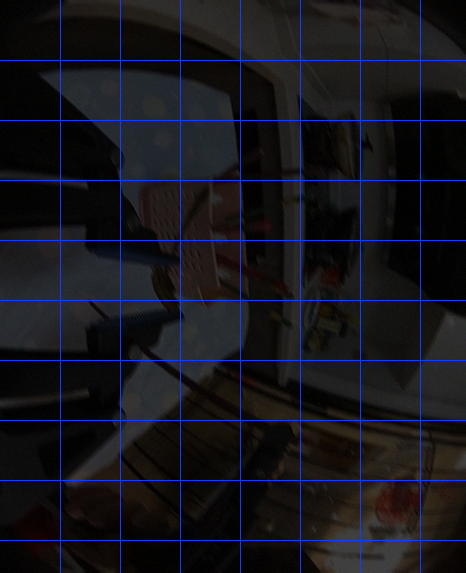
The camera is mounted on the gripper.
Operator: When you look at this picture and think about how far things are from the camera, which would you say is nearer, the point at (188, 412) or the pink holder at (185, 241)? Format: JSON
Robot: {"result": "pink holder at (185, 241)"}
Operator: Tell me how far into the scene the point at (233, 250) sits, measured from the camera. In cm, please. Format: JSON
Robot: {"result_cm": 31.5}
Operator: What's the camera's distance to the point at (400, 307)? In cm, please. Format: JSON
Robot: {"result_cm": 106.5}
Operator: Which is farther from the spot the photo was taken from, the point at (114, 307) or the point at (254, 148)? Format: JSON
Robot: {"result": "point at (254, 148)"}
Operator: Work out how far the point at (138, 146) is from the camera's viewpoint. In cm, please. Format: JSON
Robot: {"result_cm": 26.3}
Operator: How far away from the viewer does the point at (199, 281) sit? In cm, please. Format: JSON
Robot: {"result_cm": 29.6}
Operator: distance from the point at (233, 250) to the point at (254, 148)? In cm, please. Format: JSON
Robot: {"result_cm": 53.6}
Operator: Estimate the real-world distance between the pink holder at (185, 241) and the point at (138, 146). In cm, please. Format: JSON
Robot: {"result_cm": 17.7}
